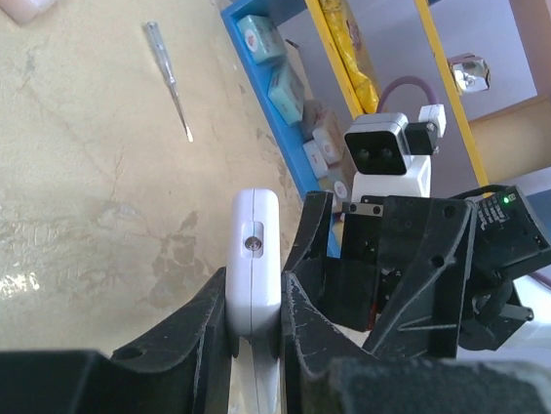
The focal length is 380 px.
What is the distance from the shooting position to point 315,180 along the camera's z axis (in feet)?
2.299

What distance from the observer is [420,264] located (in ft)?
0.711

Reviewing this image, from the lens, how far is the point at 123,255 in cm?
30.8

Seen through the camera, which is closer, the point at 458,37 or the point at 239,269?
the point at 239,269

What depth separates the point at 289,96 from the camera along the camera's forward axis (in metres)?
0.639

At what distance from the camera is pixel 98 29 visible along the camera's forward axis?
0.365 m

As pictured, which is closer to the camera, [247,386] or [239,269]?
[239,269]

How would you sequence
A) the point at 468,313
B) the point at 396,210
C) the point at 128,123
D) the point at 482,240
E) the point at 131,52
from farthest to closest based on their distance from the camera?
the point at 131,52
the point at 128,123
the point at 468,313
the point at 482,240
the point at 396,210

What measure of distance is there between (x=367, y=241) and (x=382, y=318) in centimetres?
9.4

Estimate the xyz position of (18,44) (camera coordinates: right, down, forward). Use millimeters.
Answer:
(-194, -122, 288)

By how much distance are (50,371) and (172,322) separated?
0.061 metres

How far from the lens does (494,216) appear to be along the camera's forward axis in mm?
288

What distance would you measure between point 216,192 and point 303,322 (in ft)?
1.194

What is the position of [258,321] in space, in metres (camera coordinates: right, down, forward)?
(-0.005, 0.034, 0.112)

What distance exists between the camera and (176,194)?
38.5 centimetres

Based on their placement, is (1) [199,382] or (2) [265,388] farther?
(2) [265,388]

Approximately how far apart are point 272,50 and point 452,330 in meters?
0.546

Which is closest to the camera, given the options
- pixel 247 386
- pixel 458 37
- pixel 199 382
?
pixel 199 382

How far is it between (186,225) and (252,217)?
0.273 metres

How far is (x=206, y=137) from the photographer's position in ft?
1.527

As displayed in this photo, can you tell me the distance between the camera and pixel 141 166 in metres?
0.357

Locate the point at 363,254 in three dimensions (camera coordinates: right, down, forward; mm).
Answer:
(66, 36, 287)

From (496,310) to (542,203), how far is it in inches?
16.90
